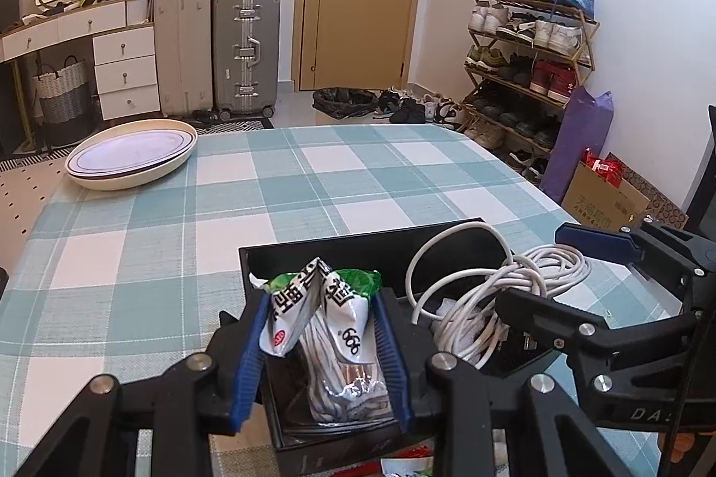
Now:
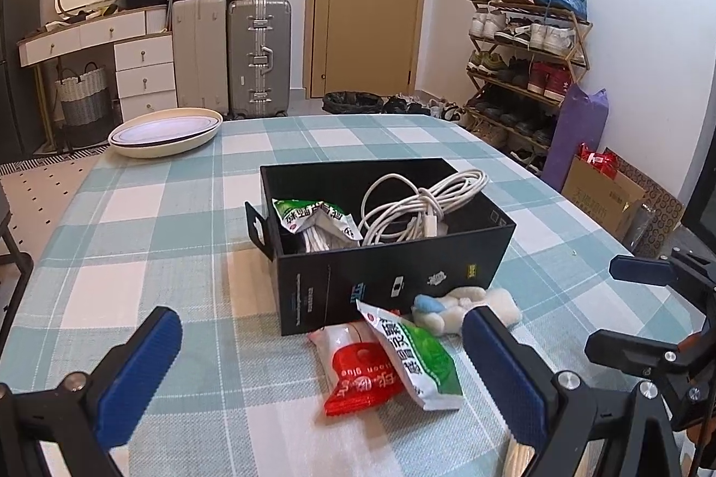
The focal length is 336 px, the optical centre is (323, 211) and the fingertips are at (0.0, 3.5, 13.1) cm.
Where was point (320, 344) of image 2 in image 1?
out of view
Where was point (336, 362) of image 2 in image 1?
out of view
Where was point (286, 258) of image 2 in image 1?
[289, 449]
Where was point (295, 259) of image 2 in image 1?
[301, 449]
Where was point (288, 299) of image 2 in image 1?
[289, 465]
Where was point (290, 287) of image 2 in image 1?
[293, 462]
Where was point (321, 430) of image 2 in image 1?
out of view
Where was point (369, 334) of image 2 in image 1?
out of view
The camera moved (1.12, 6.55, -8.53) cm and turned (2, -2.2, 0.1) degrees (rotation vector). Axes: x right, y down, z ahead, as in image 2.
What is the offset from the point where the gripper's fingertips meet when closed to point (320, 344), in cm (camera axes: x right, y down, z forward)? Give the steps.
Same point in image 1: out of view, so can't triangulate
Estimated depth ≈ 20.6 cm
Right of the camera ≈ -0.2 cm
Down from the camera ≈ 8.7 cm
Offset = (right, down, depth) − fingertips = (-0.2, 8.7, 20.6) − (0.0, 3.5, 13.1) = (-0.2, 5.2, 7.5) cm
Between the fingers? no
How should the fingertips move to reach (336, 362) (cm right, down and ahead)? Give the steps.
Same point in image 1: out of view, so can't triangulate
Estimated depth ≈ 18.3 cm
Right of the camera ≈ 0.7 cm
Down from the camera ≈ 8.9 cm
Offset = (right, down, depth) − fingertips = (0.7, 8.9, 18.3) − (0.0, 3.5, 13.1) = (0.7, 5.4, 5.2) cm
Between the fingers? no
